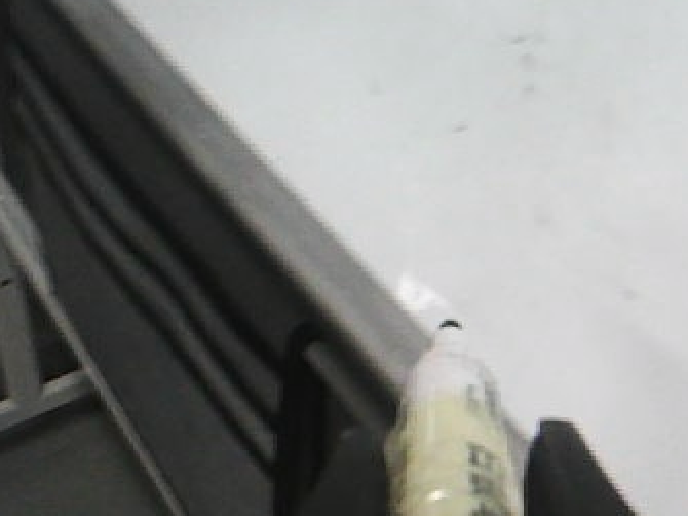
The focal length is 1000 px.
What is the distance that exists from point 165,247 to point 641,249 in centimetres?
36.4

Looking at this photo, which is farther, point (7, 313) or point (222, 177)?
point (7, 313)

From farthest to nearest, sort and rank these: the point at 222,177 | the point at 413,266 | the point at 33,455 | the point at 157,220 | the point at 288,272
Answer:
the point at 33,455
the point at 157,220
the point at 222,177
the point at 288,272
the point at 413,266

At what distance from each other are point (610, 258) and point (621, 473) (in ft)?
0.200

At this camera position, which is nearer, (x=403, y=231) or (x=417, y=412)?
(x=417, y=412)

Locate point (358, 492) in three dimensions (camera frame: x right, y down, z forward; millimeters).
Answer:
(1, 22, 97)

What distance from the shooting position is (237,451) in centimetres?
59.2

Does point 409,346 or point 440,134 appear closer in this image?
point 409,346

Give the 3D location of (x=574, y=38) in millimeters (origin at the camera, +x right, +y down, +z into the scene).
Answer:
(74, -71, 315)

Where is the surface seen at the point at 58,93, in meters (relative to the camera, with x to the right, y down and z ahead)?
(-0.182, -0.106, 0.674)

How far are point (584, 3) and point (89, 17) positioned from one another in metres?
0.233

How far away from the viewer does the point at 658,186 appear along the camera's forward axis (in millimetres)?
282

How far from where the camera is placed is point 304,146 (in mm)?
365

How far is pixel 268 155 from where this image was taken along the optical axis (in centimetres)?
37.3

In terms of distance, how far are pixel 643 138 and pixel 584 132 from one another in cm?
2.0

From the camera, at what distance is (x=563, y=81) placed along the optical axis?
31.2 centimetres

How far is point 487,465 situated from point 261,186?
0.256 m

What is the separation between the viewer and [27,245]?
0.966 meters

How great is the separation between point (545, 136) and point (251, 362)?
0.871 feet

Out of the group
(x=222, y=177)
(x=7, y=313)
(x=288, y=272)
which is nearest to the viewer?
(x=288, y=272)

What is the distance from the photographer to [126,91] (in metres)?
0.435

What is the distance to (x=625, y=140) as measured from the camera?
29.3cm

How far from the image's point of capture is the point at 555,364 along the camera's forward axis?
28.2 cm
